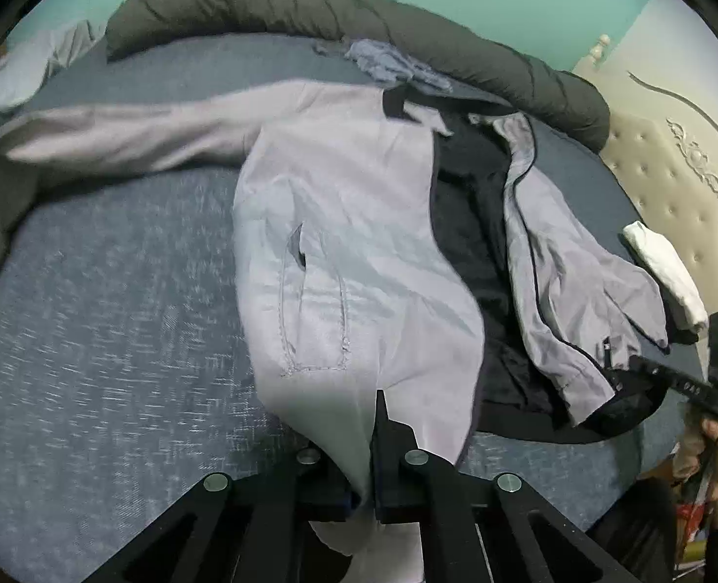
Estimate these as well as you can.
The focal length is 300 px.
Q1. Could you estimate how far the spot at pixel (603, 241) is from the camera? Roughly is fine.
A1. The depth is 52 cm.

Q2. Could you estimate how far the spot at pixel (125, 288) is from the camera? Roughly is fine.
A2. The depth is 20 cm.

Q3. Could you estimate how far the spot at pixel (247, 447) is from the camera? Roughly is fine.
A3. The depth is 18 cm.

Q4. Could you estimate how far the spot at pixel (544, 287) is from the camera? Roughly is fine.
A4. The depth is 34 cm.

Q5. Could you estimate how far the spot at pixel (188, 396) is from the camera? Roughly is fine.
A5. The depth is 18 cm.

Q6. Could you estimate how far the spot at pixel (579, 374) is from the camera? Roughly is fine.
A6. The depth is 27 cm.

